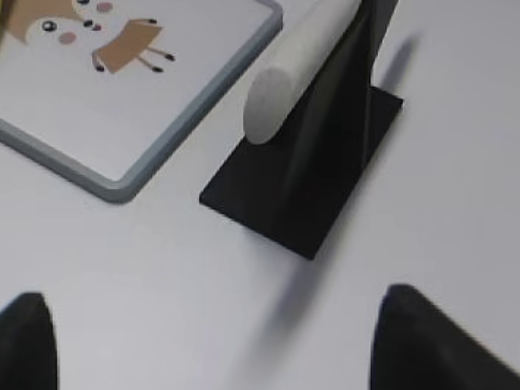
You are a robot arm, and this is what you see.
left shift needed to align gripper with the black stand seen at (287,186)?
no

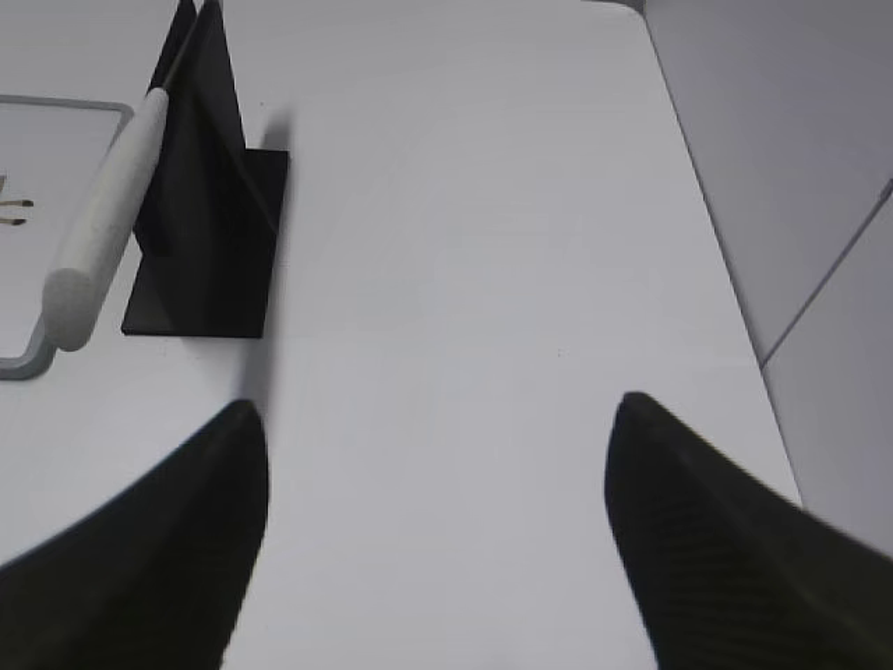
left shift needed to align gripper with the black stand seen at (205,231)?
yes

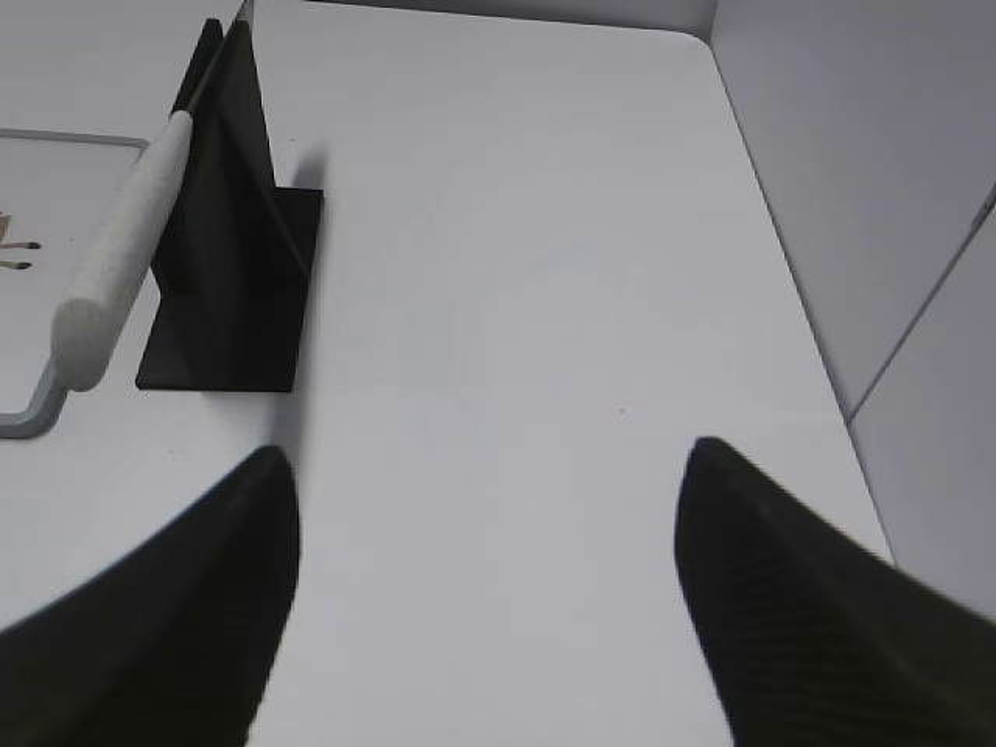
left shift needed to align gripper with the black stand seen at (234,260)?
yes

